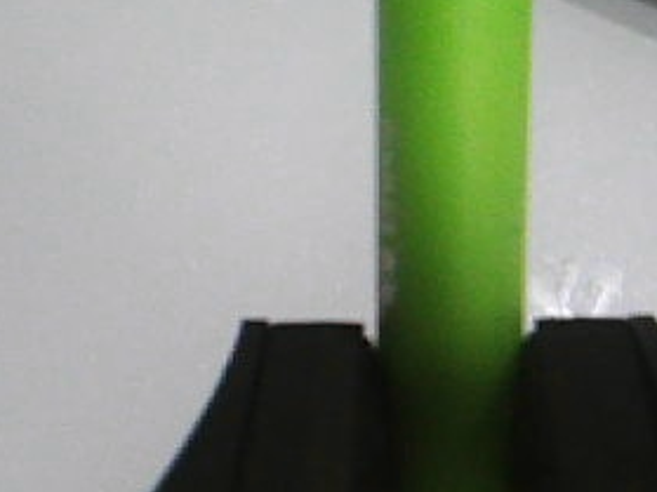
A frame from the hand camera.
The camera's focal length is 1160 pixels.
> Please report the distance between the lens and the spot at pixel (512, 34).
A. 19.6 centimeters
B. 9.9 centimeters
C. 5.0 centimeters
B. 9.9 centimeters
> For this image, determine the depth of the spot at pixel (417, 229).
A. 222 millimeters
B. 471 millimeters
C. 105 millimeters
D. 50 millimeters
C. 105 millimeters
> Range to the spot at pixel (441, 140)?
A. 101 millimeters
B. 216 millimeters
A. 101 millimeters
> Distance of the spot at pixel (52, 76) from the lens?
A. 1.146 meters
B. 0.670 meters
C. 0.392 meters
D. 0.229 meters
C. 0.392 meters
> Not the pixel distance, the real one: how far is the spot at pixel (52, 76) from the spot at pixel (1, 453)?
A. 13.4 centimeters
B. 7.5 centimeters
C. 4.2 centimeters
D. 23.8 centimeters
A. 13.4 centimeters
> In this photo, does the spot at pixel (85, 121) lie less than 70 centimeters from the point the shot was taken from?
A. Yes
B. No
A. Yes
